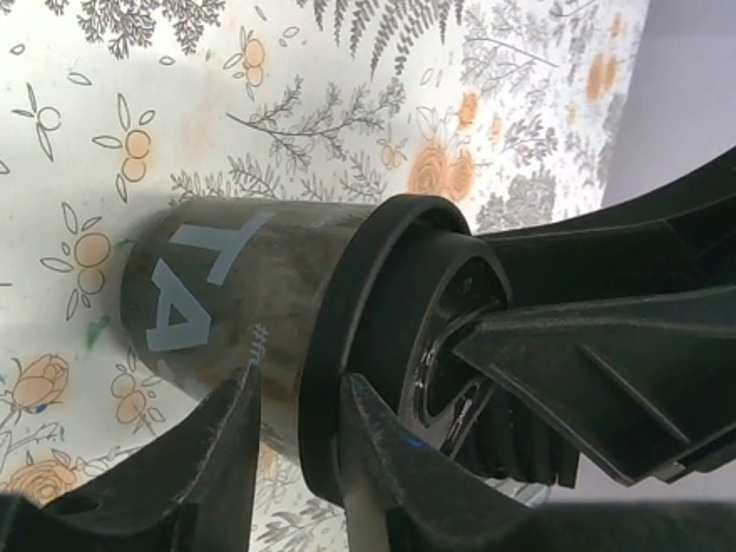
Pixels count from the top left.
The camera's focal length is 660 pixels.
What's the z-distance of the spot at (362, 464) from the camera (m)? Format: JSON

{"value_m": 0.100}

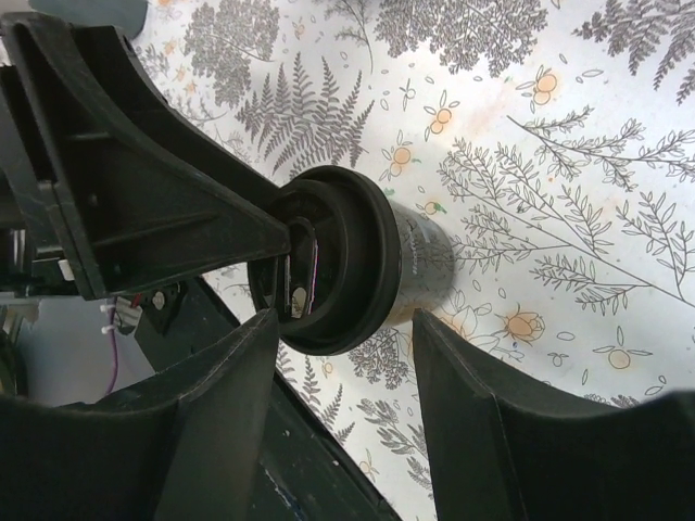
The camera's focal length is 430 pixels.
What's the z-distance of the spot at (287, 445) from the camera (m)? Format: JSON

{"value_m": 0.347}

